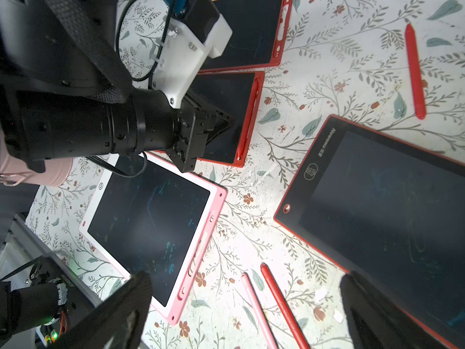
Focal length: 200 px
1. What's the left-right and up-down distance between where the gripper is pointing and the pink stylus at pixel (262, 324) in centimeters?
1.4 cm to the right, 15.8 cm down.
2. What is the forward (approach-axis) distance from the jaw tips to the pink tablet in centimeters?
About 18.6 cm.
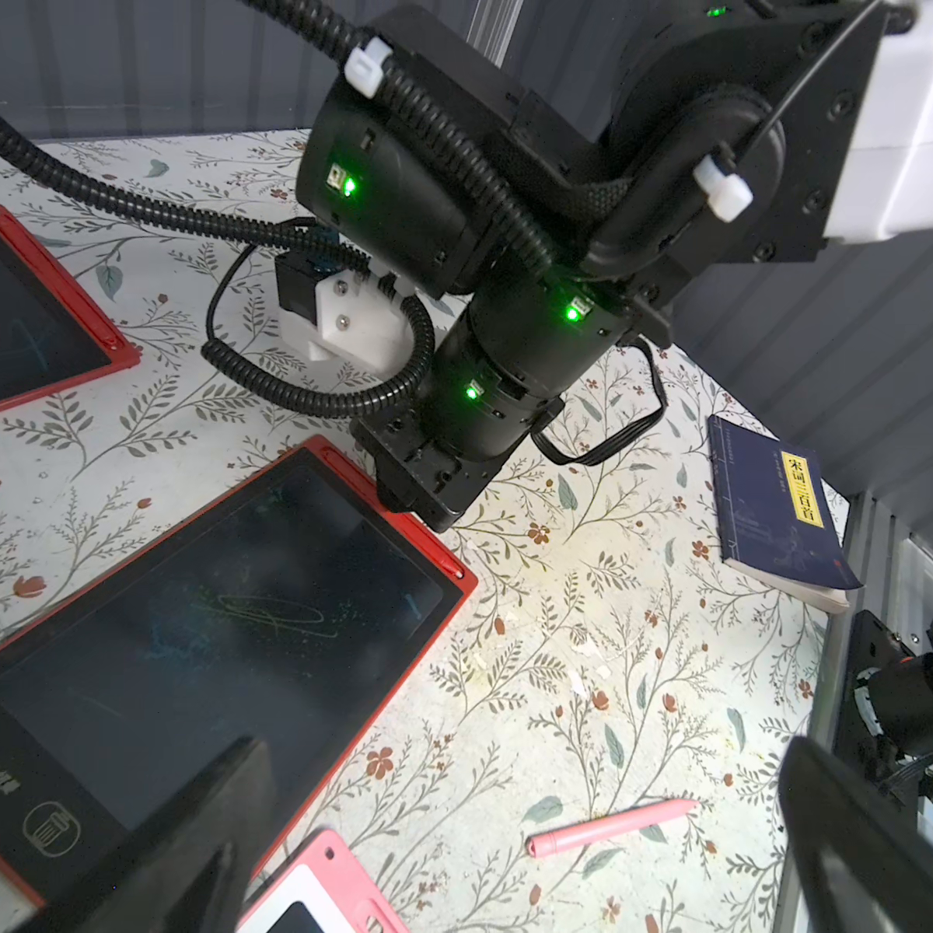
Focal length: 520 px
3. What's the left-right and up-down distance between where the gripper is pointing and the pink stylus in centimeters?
4.9 cm to the right, 21.7 cm down.
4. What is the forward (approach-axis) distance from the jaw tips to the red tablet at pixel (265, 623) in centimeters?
About 14.8 cm.
